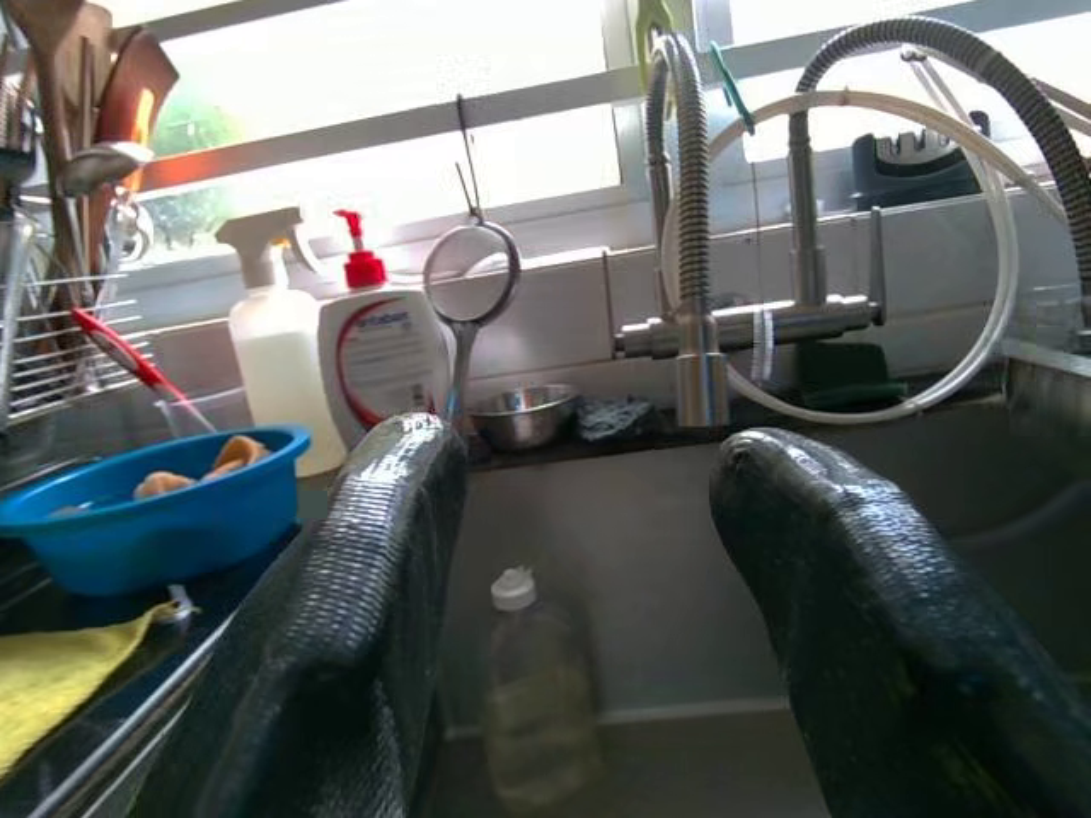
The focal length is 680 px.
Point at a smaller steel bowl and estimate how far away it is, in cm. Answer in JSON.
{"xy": [520, 418], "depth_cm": 49.5}
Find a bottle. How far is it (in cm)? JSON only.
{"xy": [542, 754], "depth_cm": 48.3}
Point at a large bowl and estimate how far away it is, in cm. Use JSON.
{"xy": [108, 544], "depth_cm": 33.5}
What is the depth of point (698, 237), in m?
0.313
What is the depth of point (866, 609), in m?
0.062
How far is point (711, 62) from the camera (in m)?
0.500
